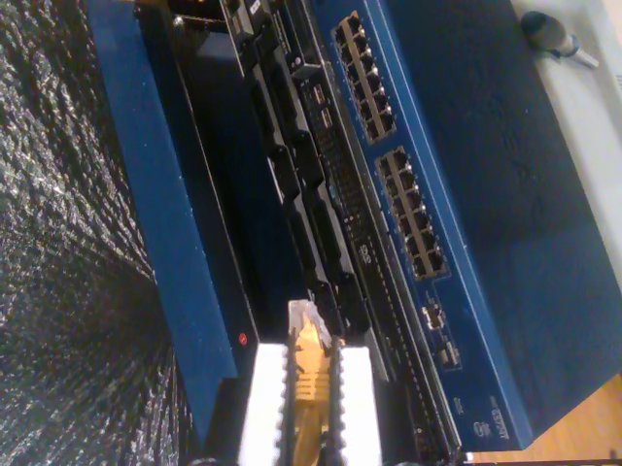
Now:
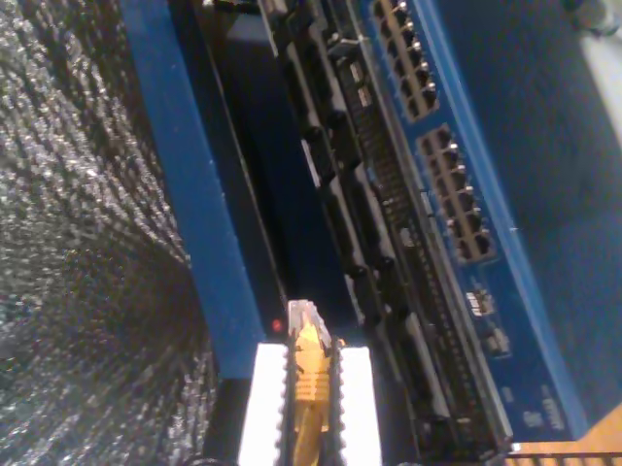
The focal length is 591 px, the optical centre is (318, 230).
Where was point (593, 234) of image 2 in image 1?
[544, 251]
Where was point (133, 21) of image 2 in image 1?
[103, 40]
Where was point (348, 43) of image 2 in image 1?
[311, 67]
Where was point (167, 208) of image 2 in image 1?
[134, 224]
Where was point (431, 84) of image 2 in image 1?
[389, 108]
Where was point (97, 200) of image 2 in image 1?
[64, 217]
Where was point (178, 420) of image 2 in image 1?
[141, 434]
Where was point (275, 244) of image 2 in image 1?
[242, 259]
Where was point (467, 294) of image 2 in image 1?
[422, 309]
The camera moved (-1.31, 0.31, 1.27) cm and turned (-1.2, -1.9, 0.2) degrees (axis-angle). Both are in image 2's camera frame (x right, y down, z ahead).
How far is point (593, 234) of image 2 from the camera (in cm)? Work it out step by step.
Match in image 1: (544, 251)
Lens distortion: small
Corrected for the turn = (544, 251) rotated by (1.2, 1.9, -0.2) degrees = (567, 238)
Parallax in x = 567 − 593 = -26 px
Pixels from centre = 567 − 318 = 249 px
Depth = (focal length × move right − pixels from centre × move ahead) ÷ parallax = (591 × (-1.31) − 249 × 1.27) ÷ (-26) = (-774.21 − 316.23) ÷ (-26) = -1090.44 ÷ (-26) = 41.9 cm
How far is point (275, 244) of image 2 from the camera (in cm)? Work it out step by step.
Match in image 1: (242, 259)
Lens distortion: small
Corrected for the turn = (242, 259) rotated by (1.2, 1.9, -0.2) degrees = (262, 247)
Parallax in x = 262 − 275 = -13 px
Pixels from centre = 262 − 318 = -56 px
Depth = (focal length × move right − pixels from centre × move ahead) ÷ parallax = (591 × (-1.31) − (-56) × 1.27) ÷ (-13) = (-774.21 − (-71.12)) ÷ (-13) = -703.09 ÷ (-13) = 54.1 cm
